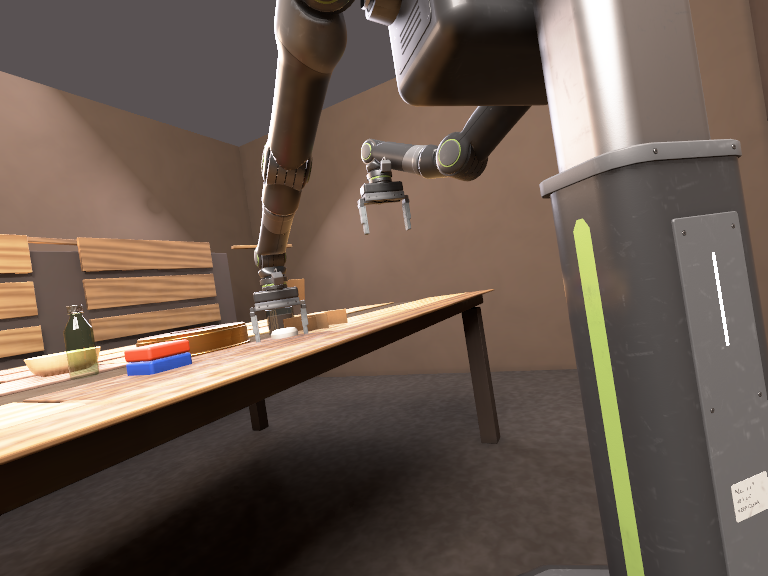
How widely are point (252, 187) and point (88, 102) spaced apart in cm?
159.6

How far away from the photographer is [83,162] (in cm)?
300.5

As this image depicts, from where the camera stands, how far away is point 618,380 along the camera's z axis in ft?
1.154

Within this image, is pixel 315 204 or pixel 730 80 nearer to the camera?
pixel 730 80

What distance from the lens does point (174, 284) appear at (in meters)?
2.880

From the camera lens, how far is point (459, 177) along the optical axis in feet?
2.793

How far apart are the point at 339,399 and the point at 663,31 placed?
120.44 inches

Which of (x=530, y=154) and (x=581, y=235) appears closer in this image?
(x=581, y=235)

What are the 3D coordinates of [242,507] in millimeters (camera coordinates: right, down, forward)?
(-605, 939, 1649)

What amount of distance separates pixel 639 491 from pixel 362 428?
2.175 metres

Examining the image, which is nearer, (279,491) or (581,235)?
(581,235)

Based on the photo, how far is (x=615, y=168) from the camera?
1.078 ft

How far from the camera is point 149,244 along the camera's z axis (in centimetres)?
274.6

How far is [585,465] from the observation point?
1.564 metres

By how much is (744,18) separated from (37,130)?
4762 mm

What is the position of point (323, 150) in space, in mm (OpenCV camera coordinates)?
(-611, -1390, 3897)

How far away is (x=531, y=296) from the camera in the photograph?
3071mm

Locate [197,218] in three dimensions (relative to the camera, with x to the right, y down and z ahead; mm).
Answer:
(-1852, -690, 3829)

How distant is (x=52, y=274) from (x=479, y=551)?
2.623 metres

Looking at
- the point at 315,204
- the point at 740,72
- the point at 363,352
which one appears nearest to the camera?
the point at 363,352

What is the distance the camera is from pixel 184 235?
12.072ft

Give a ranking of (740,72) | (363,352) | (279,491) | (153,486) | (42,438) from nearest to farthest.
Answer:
(42,438)
(363,352)
(279,491)
(153,486)
(740,72)

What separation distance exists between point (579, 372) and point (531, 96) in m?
0.438
